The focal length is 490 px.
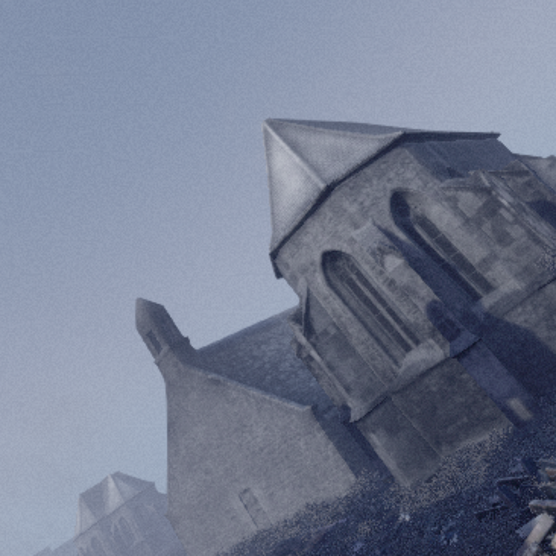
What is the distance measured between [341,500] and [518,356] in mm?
9040

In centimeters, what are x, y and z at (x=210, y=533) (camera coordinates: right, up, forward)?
(-367, -1304, 2612)

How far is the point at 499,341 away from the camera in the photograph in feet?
41.4

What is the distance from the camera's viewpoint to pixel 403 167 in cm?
1413

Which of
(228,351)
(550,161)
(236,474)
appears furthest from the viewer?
(228,351)

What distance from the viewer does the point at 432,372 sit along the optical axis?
13.3 m

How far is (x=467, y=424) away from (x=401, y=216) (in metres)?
5.61

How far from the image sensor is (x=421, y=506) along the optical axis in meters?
10.9

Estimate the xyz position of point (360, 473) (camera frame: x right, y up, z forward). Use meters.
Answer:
(2.97, -7.27, 19.66)

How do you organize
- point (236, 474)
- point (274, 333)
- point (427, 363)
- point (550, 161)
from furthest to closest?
point (274, 333), point (236, 474), point (550, 161), point (427, 363)

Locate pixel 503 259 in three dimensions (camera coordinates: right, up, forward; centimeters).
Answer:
(574, 57, 1337)

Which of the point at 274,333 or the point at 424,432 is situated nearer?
the point at 424,432

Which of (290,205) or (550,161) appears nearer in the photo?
(290,205)

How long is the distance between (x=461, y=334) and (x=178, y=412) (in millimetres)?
17833

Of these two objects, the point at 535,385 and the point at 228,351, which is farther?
the point at 228,351

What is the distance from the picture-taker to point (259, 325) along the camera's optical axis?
102 ft

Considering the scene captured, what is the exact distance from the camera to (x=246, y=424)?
74.3ft

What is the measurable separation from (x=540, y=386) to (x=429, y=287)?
3.43m

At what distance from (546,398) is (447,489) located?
129 inches

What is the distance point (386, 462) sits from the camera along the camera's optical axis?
1373 centimetres

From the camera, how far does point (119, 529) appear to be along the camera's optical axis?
2657 inches

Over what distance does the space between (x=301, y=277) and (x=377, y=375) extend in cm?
347

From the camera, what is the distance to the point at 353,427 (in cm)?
1679
